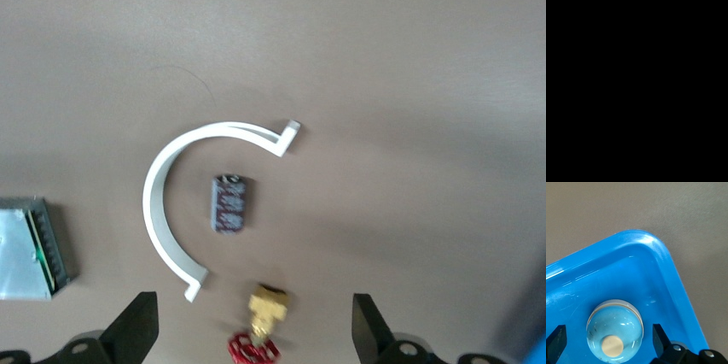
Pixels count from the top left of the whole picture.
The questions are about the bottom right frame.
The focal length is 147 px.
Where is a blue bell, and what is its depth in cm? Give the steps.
Pixel: (615, 328)
Opposite edges: (586, 331), (643, 331)
Size in pixels = 643 − 586 = 57 px
True size ≈ 5.8 cm
Distance = focal length × true size / size in pixels = 147 × 5.8 / 57 = 15.0 cm
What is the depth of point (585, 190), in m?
0.164
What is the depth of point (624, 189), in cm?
16.2
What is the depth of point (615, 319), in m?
0.141
